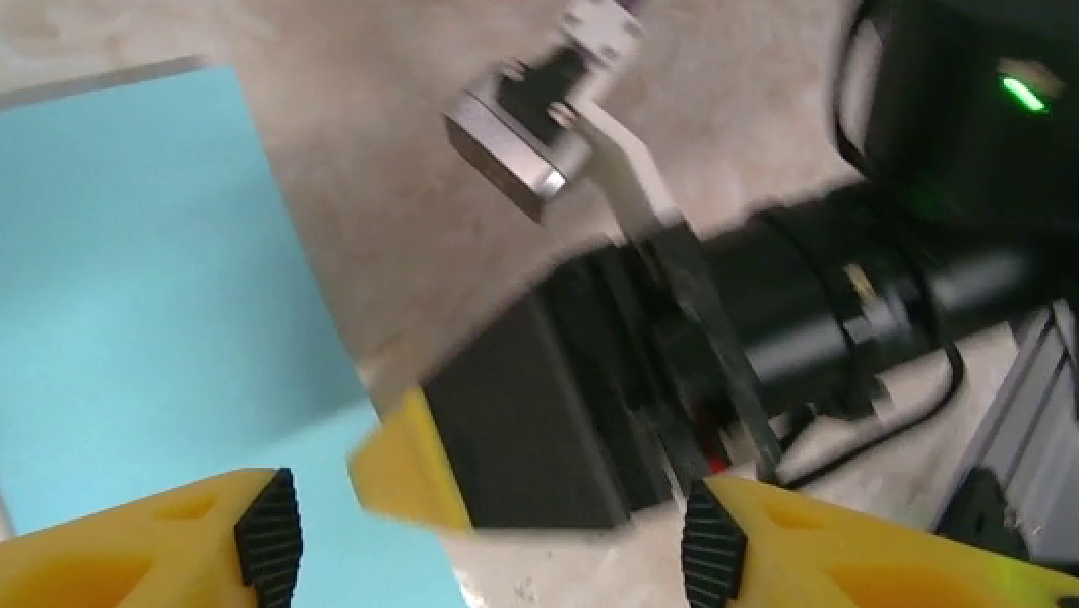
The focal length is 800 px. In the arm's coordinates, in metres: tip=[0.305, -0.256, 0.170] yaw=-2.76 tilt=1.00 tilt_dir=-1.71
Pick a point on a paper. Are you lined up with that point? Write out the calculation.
Paper: pixel (127, 316)
Where the gripper would land if it went straight down: (125, 515)
Gap right in the image ≈ -0.008 m
Gap up in the image ≈ 0.054 m
Image right, in the arm's axes = (cos(yaw), sin(yaw)) = (cos(-2.76), sin(-2.76)) = (-0.928, -0.372)
Image up, in the arm's axes = (-sin(yaw), cos(yaw)) = (0.372, -0.928)
Move = gap right · image right + gap up · image up = -0.008 · (-0.928, -0.372) + 0.054 · (0.372, -0.928) = (0.028, -0.047) m
New position = tip + move = (0.305, -0.256) + (0.028, -0.047) = (0.333, -0.303) m
Length of the move = √(0.028² + (-0.047)²) = 0.055 m
Lined up (within 0.02 m)? 0.055 ≥ 0.02, so no
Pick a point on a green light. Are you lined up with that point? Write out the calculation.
Green light: pixel (1012, 84)
Where the gripper would land if it went straight down: (125, 515)
Gap right in the image ≈ 0.099 m
Gap up in the image ≈ 0.079 m
Image right, in the arm's axes = (cos(yaw), sin(yaw)) = (cos(-2.76), sin(-2.76)) = (-0.928, -0.372)
Image up, in the arm's axes = (-sin(yaw), cos(yaw)) = (0.372, -0.928)
Move = gap right · image right + gap up · image up = 0.099 · (-0.928, -0.372) + 0.079 · (0.372, -0.928) = (-0.062, -0.110) m
New position = tip + move = (0.305, -0.256) + (-0.062, -0.110) = (0.243, -0.366) m
Length of the move = √((-0.062)² + (-0.110)²) = 0.126 m
Lined up (within 0.02 m)? 0.126 ≥ 0.02, so no
